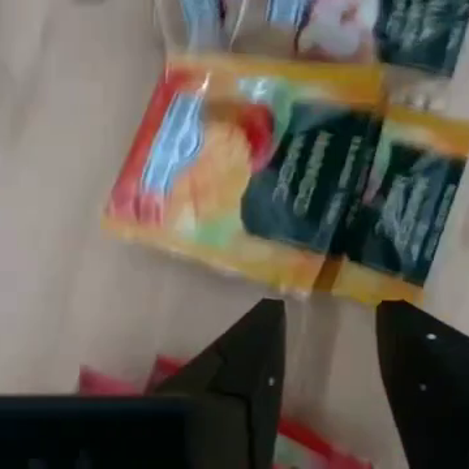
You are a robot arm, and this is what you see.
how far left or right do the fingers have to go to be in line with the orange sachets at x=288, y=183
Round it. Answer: For the fingers to line up with the orange sachets at x=288, y=183, the hand should shift 1 cm to the left.
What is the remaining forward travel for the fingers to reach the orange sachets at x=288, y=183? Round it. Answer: Along the tool axis, the orange sachets at x=288, y=183 sits beyond the tool tip by 2 cm.
